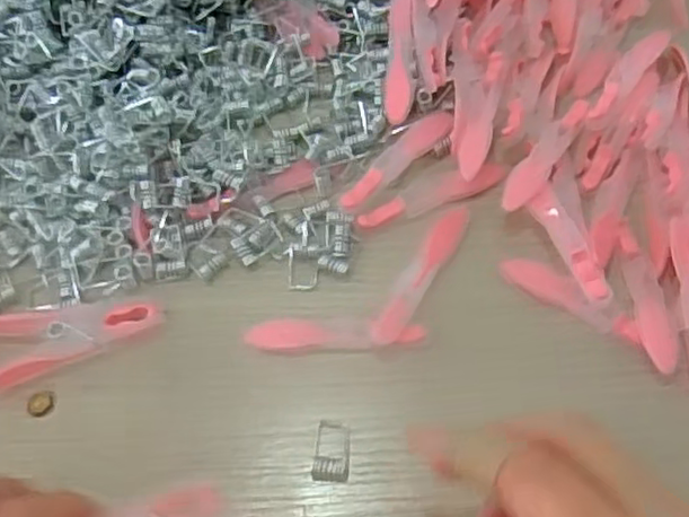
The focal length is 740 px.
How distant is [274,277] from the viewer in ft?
1.12

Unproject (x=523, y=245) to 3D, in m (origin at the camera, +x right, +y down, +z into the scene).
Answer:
(0.084, -0.006, 0.341)

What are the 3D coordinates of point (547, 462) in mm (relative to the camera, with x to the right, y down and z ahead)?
(57, 57, 203)

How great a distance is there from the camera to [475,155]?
1.145ft

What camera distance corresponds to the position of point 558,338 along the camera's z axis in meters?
0.31

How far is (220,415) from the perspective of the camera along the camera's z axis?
0.31 m

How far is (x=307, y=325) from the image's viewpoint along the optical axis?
326 millimetres

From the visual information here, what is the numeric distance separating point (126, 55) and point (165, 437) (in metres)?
0.20

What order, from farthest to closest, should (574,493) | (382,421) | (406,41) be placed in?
1. (406,41)
2. (382,421)
3. (574,493)

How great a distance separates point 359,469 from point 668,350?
0.448 ft

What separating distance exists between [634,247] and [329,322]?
0.14 metres

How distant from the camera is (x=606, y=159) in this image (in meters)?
0.35

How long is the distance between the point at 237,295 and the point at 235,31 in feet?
0.53

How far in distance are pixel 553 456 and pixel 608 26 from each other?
277 millimetres

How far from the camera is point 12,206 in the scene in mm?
364

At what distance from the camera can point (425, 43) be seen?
1.228 ft

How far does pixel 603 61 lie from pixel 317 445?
25.3 centimetres

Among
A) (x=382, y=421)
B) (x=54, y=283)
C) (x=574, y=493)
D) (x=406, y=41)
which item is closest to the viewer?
(x=574, y=493)

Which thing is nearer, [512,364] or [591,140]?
[512,364]

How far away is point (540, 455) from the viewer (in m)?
0.20

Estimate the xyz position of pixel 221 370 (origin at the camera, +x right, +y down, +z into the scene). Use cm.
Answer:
(-5.3, 4.8, 32.0)

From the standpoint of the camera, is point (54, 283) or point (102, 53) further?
point (102, 53)

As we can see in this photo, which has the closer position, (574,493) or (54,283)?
(574,493)
